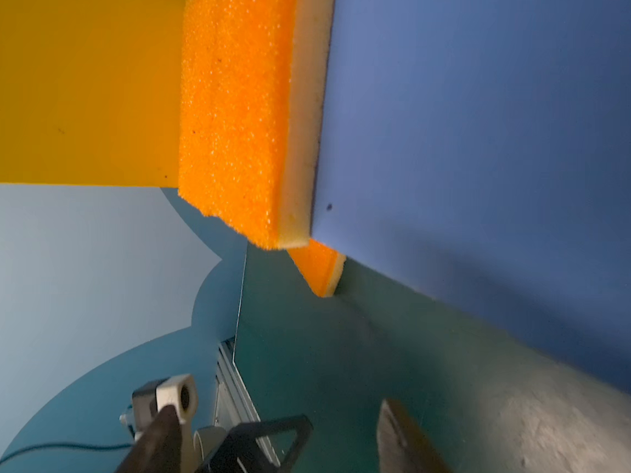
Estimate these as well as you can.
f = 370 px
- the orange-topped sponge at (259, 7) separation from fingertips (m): 0.12
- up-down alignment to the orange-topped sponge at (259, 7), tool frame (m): up: 0.09
